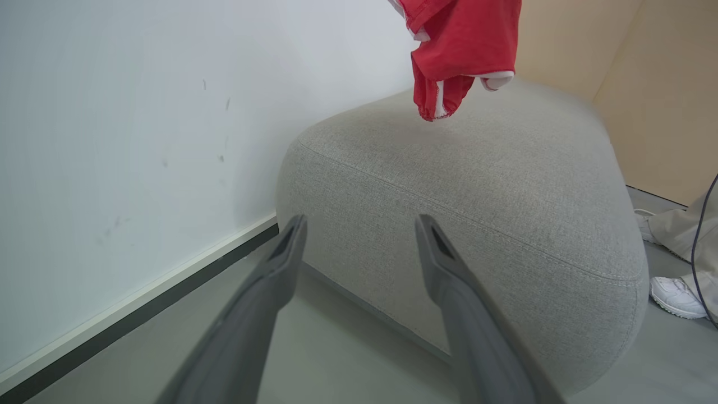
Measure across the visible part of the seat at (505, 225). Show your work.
Actual span ≈ 51.0 cm
Edges: (284, 157), (648, 269)
Apparent span = √((648 − 284)² + (269 − 157)²) = 381 px
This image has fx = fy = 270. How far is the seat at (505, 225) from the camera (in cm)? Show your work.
Depth = focal length × actual span ÷ apparent span = 270 × 51.0 ÷ 381 = 36.1 cm
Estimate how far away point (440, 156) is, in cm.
39.2
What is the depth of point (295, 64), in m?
0.542
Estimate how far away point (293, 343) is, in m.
0.498
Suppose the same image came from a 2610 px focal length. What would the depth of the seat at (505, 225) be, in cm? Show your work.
Depth = focal length × actual span ÷ apparent span = 2610 × 51.0 ÷ 381 = 349.4 cm
